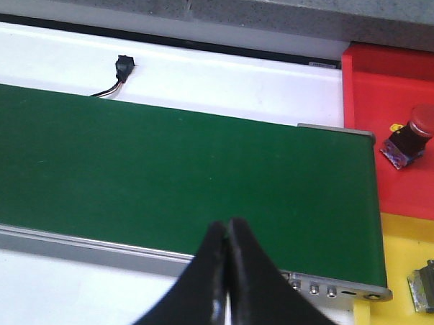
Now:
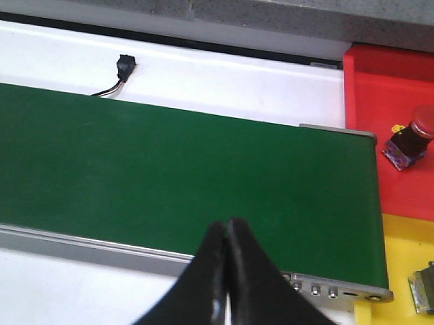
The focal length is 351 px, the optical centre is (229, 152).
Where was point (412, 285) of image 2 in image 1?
[410, 284]
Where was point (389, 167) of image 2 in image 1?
[388, 166]
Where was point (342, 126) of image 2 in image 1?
[341, 126]
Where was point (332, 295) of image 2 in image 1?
[331, 294]
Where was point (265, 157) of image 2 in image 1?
[263, 156]
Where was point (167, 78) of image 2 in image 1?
[166, 79]
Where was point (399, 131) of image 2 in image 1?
[398, 131]
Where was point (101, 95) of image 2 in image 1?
[100, 96]
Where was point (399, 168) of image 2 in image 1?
[398, 167]
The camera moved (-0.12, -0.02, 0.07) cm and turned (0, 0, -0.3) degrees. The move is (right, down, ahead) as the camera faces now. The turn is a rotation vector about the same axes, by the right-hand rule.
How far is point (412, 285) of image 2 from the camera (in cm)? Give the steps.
Match in image 1: (410, 284)
Lens distortion: small
Without the rotation = (410, 284) rotated by (0, 0, 0.3) degrees = (409, 285)
Parallax in x = 409 - 412 = -3 px, too small to triangulate
Estimated depth ~ 34.1 cm
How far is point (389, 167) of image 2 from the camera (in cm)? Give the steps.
Match in image 1: (388, 166)
Lens distortion: small
Without the rotation = (388, 166) rotated by (0, 0, 0.3) degrees = (388, 167)
Parallax in x = 388 - 389 = -1 px, too small to triangulate
Estimated depth ~ 41.8 cm
